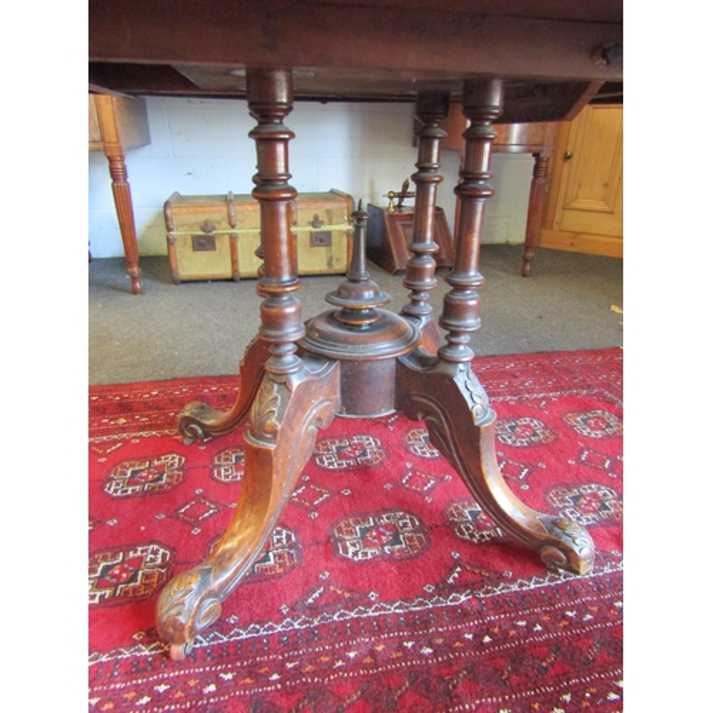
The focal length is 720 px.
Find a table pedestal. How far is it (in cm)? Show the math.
Pixel: (358, 361)
Edges: (183, 656), (435, 91)
Size in the image = sqrt((435 - 183)^2 + (656 - 91)^2) = 619 px
True size ≈ 75.3 cm
Depth = focal length * true size / size in the image = 720 * 75.3 / 619 = 87.6 cm
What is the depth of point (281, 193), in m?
0.762
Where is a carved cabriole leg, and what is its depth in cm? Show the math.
Pixel: (277, 391)
Edges: (183, 656), (290, 79)
Size in the image = sqrt((290 - 183)^2 + (656 - 79)^2) = 587 px
True size ≈ 67.0 cm
Depth = focal length * true size / size in the image = 720 * 67.0 / 587 = 82.2 cm
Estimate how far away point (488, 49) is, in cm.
67.6
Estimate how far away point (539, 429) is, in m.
1.217
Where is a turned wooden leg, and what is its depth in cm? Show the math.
Pixel: (452, 362)
Edges: (465, 84), (504, 529)
Size in the image = sqrt((504 - 465)^2 + (529 - 84)^2) = 447 px
True size ≈ 54.7 cm
Depth = focal length * true size / size in the image = 720 * 54.7 / 447 = 88.1 cm
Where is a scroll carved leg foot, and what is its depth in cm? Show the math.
Pixel: (257, 499)
Edges: (171, 656), (325, 360)
Size in the image = sqrt((325 - 171)^2 + (656 - 360)^2) = 334 px
True size ≈ 38.6 cm
Depth = focal length * true size / size in the image = 720 * 38.6 / 334 = 83.2 cm
